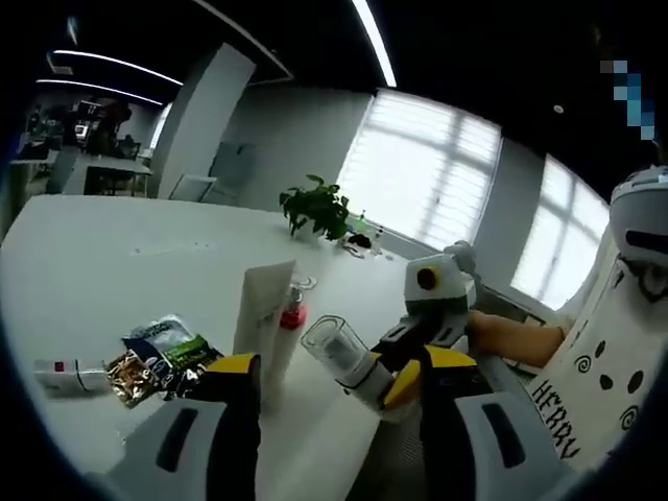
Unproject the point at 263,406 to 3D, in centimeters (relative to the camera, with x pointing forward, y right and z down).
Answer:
(20.6, -9.1, 18.9)

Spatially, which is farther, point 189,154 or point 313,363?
point 189,154

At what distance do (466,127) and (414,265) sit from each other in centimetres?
276.1

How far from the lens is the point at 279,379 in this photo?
227 millimetres

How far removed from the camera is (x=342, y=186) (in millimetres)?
2615

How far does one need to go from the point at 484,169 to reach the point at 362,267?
6.944 feet

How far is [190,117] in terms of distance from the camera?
1.822 m

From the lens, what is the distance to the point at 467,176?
6.960 ft

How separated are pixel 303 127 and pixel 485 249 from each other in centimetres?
276.4

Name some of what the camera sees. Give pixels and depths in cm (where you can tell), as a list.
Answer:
- potted plant [318, 207]: 104.6 cm
- small white tube [54, 374]
- red-collared pump bottle [291, 316]: 20.6 cm
- white table [115, 261]

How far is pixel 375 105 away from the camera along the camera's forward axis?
7.894ft

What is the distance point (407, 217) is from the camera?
240.3 cm

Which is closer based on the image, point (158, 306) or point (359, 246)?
point (158, 306)

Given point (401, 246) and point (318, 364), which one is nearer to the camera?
point (318, 364)

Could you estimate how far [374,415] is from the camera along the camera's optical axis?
0.246 metres

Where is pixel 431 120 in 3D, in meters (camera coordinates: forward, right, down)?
(2.184, 1.126, -1.572)

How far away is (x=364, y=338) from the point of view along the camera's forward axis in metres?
0.452

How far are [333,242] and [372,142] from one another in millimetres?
1724
